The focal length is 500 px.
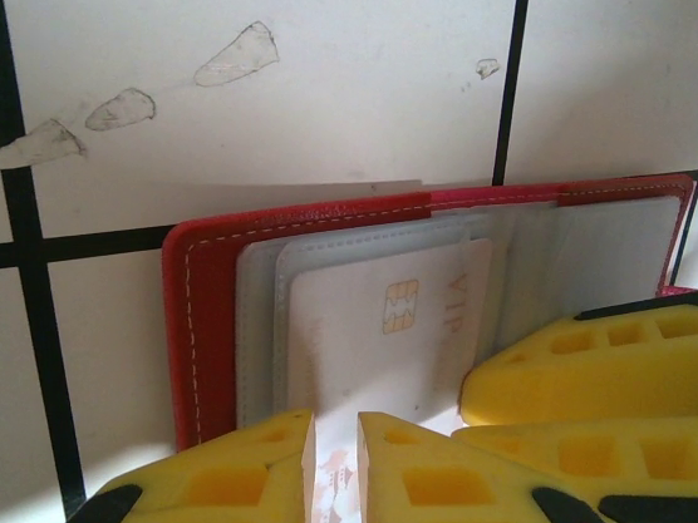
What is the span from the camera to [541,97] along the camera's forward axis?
12.1cm

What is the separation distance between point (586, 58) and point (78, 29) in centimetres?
11.5

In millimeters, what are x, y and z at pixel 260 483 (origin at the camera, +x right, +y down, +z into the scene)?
(-13, 31, 70)

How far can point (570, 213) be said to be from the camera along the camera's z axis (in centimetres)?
13.0

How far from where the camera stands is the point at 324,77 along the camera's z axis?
9.0 cm

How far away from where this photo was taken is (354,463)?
4.47 inches

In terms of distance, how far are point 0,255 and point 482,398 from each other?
0.107 m

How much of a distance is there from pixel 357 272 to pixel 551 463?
5.0cm

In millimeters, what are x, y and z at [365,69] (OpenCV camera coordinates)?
(3, -37, 94)

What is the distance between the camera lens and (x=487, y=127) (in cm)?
11.5

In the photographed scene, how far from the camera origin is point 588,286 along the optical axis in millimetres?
145

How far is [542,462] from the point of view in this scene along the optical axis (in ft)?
0.303

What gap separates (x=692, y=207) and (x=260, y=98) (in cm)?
16.5

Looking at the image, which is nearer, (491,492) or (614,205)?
(491,492)

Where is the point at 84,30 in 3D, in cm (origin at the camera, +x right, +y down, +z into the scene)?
(-3.8, -3.3, 6.8)

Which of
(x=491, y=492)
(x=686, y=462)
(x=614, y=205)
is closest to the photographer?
(x=491, y=492)

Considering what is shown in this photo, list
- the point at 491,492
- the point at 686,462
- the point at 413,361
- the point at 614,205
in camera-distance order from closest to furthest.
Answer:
the point at 491,492 < the point at 686,462 < the point at 413,361 < the point at 614,205

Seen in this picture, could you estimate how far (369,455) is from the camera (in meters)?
0.072

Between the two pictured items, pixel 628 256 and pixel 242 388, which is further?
pixel 628 256

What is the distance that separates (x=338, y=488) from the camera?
11.3cm

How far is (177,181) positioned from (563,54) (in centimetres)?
9.7

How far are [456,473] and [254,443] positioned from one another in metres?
0.030

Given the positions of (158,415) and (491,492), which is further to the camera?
(158,415)
